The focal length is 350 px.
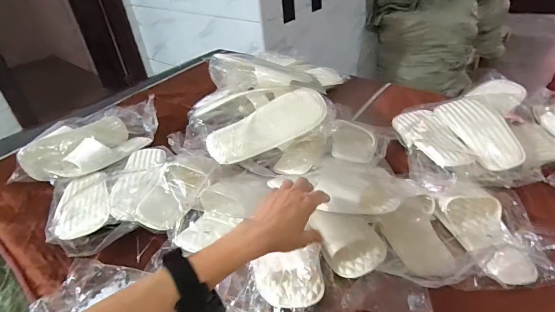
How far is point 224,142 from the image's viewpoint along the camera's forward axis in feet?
2.31

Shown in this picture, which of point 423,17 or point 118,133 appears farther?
point 423,17

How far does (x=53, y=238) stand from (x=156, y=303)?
38.7 centimetres

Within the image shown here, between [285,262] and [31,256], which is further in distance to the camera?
[31,256]

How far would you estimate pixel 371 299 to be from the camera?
0.49 m

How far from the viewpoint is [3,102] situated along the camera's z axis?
223.1 cm

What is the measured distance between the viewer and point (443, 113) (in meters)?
0.79

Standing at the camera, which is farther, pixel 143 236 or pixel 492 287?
pixel 143 236

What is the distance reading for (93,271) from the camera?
570 mm

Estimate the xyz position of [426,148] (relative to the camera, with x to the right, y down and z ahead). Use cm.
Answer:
(28.6, -1.3, 66.3)

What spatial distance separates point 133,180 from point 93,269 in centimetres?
18.3

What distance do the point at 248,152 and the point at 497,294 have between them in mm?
483

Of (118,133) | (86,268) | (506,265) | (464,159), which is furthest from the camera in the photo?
(118,133)

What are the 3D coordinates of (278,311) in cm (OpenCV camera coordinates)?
(0.2, 21.6, 48.3)

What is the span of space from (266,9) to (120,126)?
1.20 metres

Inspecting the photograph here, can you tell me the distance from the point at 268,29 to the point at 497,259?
1692 millimetres

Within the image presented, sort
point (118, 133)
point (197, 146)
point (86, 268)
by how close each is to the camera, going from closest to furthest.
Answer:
point (86, 268) < point (197, 146) < point (118, 133)

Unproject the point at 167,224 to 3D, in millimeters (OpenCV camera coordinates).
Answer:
(-187, 117, 588)

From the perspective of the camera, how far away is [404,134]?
0.72 m

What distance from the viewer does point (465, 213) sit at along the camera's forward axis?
60.4 cm

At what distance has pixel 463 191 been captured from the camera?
0.60 m

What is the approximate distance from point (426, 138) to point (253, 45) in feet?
4.96

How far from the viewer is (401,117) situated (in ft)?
2.61
